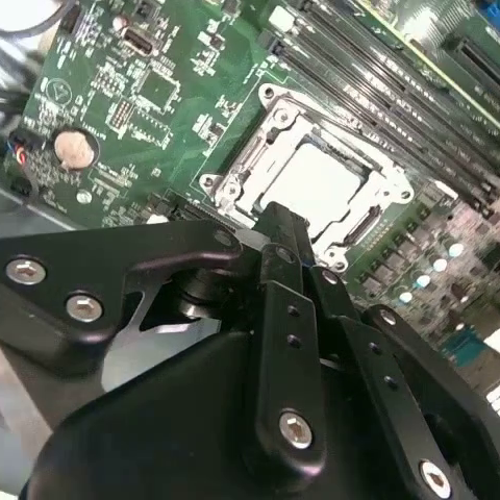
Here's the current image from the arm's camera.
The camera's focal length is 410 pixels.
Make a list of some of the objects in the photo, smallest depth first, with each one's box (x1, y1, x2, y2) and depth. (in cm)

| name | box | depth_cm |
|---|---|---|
| red wire | [14, 146, 27, 165] | 19.9 |
| black memory slot | [295, 34, 498, 195] | 21.2 |

